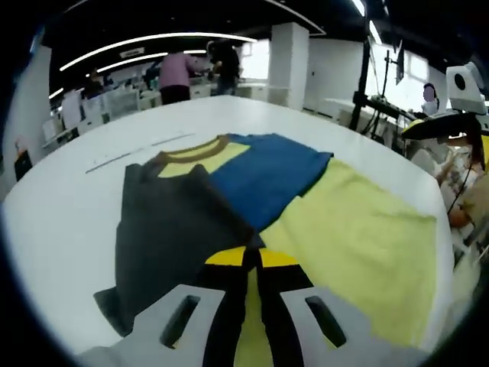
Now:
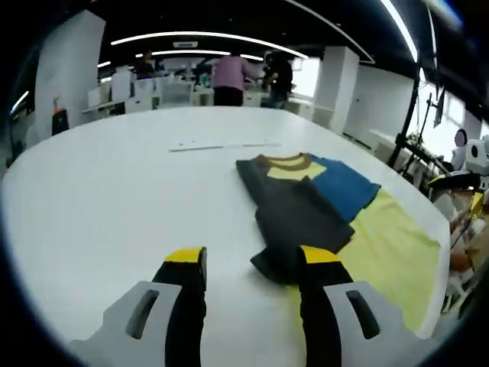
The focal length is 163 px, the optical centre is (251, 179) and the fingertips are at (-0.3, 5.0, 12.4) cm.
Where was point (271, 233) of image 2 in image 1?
[123, 261]
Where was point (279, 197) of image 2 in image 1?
[159, 204]
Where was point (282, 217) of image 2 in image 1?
[143, 235]
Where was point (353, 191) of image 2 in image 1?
[286, 170]
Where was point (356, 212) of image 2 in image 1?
[285, 203]
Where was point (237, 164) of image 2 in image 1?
[126, 170]
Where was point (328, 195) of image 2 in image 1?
[237, 185]
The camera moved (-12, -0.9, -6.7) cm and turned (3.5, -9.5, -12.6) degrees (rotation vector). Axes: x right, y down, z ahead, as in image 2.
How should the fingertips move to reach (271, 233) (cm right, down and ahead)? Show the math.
Same point in image 1: (123, 261)
Lens distortion: too large to triangulate
Depth by eye ≈ 16.7 cm
Right of the camera ≈ 2.2 cm
Down from the camera ≈ 5.8 cm
From the fingertips = (right, down, depth) − fingertips = (2.2, 5.8, 16.7) − (-0.3, 5.0, 12.4) = (2.5, 0.8, 4.3) cm
Between the fingers? no
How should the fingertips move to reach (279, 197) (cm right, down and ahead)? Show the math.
Same point in image 1: (159, 204)
Lens distortion: too large to triangulate
Depth by eye ≈ 23.2 cm
Right of the camera = (x − centre x) × depth / focal length = (279 − 251) × 23.2 / 163 = 4.0 cm
Down from the camera = (y − centre y) × depth / focal length = (197 − 179) × 23.2 / 163 = 2.6 cm
From the fingertips = (right, down, depth) − fingertips = (4.0, 2.6, 23.2) − (-0.3, 5.0, 12.4) = (4.3, -2.4, 10.8) cm
Between the fingers? no
